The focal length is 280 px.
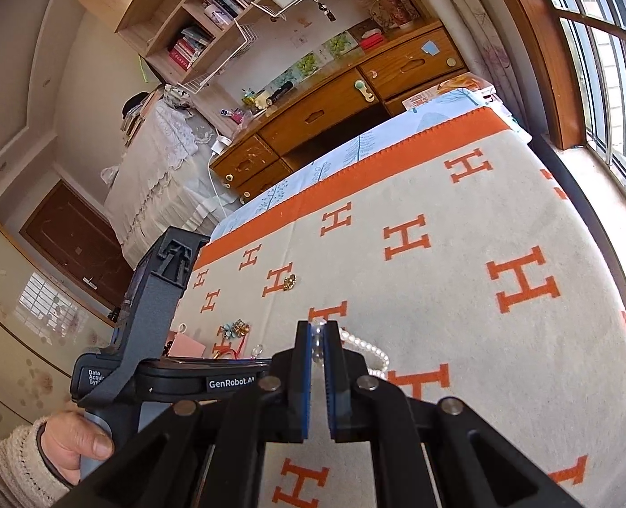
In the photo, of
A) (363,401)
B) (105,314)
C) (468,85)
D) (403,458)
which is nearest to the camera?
(403,458)

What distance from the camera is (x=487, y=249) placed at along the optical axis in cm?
18.4

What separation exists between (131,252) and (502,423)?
8.191 feet

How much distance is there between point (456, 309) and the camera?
0.18 m

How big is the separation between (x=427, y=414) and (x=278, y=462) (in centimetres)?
18.7

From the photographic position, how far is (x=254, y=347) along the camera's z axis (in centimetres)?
29.5

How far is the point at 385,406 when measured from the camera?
6.4 centimetres

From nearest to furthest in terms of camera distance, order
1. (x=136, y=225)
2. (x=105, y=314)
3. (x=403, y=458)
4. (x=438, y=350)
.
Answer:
(x=403, y=458), (x=438, y=350), (x=136, y=225), (x=105, y=314)

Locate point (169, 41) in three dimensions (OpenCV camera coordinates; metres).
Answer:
(-0.815, -1.209, 1.052)

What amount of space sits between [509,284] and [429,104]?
364 mm

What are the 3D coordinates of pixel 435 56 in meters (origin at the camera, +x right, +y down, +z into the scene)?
(0.391, -0.637, 0.648)

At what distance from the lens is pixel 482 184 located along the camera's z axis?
221mm

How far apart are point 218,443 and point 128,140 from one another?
2.02 m

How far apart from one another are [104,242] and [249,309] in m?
3.44

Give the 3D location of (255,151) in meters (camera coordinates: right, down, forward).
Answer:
(-0.249, -0.445, 1.123)

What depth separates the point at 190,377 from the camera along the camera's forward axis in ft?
0.38

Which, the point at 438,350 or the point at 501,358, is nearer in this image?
the point at 501,358

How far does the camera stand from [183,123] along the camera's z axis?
122.6 centimetres

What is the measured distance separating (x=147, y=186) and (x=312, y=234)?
1565 mm

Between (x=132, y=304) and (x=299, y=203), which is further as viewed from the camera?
(x=299, y=203)

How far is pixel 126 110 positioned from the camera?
128.0 centimetres

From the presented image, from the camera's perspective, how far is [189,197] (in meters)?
1.30
